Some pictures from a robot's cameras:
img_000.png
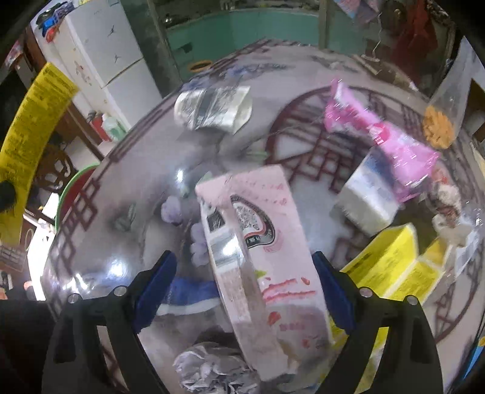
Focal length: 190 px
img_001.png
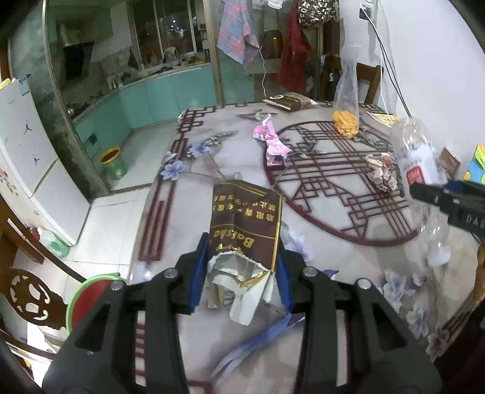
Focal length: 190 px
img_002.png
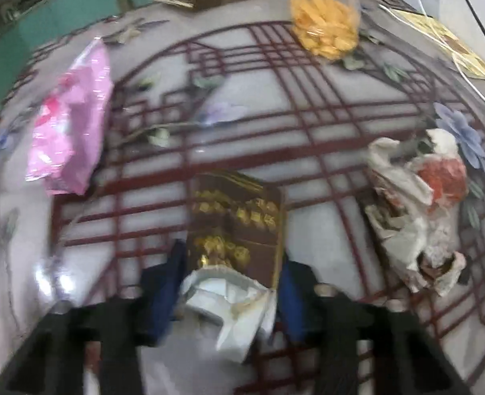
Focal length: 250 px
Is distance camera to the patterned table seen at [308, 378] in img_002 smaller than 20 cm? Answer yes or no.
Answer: Yes
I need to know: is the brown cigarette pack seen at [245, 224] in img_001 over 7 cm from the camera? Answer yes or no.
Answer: Yes
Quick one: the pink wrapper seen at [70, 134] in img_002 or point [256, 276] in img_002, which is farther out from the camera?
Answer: The pink wrapper seen at [70, 134] in img_002
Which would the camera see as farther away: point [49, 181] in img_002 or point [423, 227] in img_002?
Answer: Point [49, 181] in img_002
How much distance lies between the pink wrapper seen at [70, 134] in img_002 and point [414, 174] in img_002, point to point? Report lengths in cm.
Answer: 19.7 cm
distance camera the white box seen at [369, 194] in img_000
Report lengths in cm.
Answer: 12.4 cm
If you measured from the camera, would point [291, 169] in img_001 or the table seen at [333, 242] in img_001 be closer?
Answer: The table seen at [333, 242] in img_001
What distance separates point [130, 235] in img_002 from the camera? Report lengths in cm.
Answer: 13.8 cm
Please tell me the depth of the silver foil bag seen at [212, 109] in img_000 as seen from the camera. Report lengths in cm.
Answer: 20.5 cm
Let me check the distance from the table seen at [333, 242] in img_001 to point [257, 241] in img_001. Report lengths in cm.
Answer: 19.7 cm
